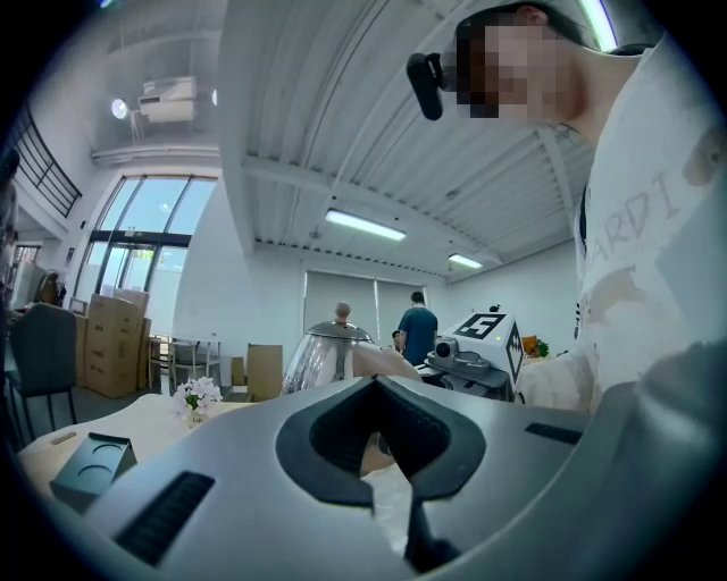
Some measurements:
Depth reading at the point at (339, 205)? 7.7 ft
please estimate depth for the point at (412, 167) 5.6 ft
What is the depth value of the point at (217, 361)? 6.7 ft
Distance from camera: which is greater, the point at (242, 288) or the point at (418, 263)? The point at (418, 263)
